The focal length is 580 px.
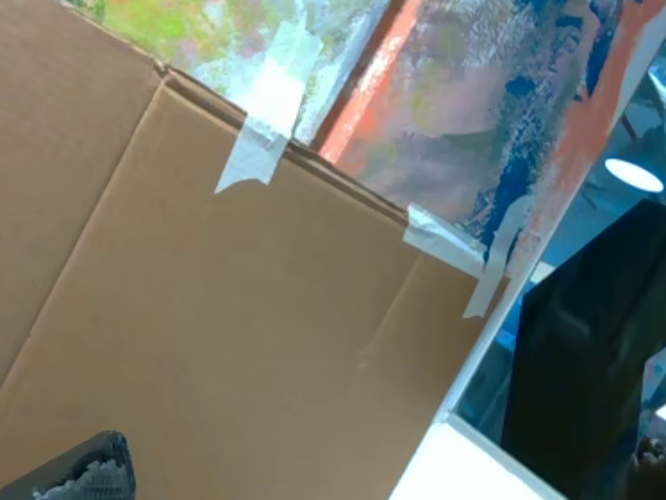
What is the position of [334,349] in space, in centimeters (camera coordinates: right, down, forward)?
(0.4, 11.8, 69.2)

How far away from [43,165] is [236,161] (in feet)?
0.51

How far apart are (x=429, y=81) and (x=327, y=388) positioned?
378mm

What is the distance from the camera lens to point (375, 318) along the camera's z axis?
71.6 cm

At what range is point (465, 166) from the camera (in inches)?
28.12

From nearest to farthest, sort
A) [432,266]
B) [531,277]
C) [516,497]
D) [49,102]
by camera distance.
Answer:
[49,102]
[432,266]
[516,497]
[531,277]

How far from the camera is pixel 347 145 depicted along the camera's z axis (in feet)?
1.96

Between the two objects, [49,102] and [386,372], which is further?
[386,372]

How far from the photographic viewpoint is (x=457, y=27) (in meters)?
0.62

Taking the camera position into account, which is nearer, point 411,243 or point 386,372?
point 411,243

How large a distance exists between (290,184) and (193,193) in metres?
0.10

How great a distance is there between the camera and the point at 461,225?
750mm

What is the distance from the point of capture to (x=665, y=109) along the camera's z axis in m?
0.82

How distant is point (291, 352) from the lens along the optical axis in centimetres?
65.1

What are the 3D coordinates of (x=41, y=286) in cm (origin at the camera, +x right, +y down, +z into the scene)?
(-22.5, 2.9, 46.6)

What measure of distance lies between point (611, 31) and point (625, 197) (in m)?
0.23

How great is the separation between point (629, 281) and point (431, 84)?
0.40m

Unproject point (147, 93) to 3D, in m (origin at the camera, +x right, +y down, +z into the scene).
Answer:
(-0.142, -0.121, 0.461)

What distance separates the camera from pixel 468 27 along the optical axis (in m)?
0.64

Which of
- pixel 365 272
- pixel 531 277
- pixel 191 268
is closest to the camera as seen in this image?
pixel 191 268

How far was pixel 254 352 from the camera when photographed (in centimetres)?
61.9

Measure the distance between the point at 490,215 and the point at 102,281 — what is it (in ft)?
1.64

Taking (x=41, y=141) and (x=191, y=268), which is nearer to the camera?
(x=41, y=141)
